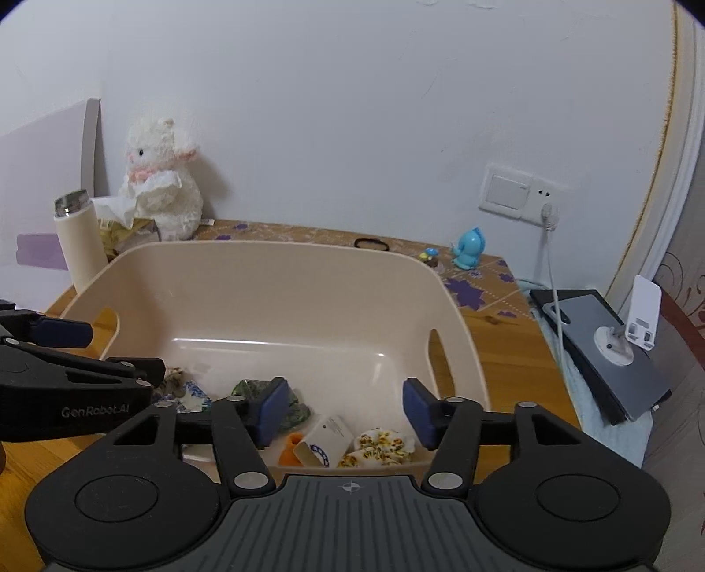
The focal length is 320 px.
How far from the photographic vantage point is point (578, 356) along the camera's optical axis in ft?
1.47

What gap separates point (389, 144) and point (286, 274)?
1.088 feet

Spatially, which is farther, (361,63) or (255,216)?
(255,216)

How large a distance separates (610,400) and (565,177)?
39.7cm

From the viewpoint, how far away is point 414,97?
0.44 metres

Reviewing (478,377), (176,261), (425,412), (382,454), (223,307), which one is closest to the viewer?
(425,412)

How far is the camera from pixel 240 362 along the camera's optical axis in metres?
0.32

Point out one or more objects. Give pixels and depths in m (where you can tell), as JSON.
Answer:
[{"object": "phone stand", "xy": [617, 348], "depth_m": 0.443}, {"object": "white box", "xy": [328, 441], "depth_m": 0.231}, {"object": "green packet", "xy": [252, 390]}, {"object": "floral cloth", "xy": [381, 447], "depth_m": 0.240}, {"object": "beige plastic basket", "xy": [287, 259], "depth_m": 0.288}]

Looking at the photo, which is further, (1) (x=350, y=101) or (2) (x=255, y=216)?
(2) (x=255, y=216)

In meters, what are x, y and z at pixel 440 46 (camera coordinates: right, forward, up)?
(0.141, 0.376, 0.410)

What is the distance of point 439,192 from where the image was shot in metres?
0.53

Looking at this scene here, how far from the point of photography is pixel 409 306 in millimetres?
298

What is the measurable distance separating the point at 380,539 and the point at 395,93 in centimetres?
54.9

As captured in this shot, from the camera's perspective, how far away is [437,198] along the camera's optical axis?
540 millimetres

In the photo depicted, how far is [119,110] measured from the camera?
0.45 metres

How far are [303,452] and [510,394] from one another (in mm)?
236

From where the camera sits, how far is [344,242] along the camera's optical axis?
0.56m

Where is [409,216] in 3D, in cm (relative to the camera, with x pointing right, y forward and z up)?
(10.6, 56.7, 16.6)
